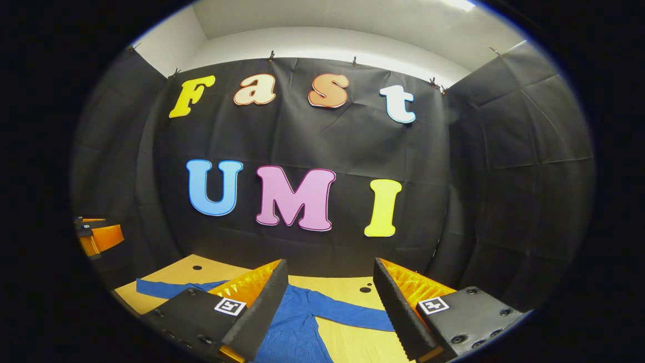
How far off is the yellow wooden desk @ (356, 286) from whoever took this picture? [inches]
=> 28.9
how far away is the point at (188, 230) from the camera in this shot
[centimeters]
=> 78.4
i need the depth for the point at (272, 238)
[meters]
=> 0.820
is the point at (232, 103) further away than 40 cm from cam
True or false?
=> True.
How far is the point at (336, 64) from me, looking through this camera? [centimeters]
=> 87.7
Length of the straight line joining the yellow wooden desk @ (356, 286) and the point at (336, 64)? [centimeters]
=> 142.9
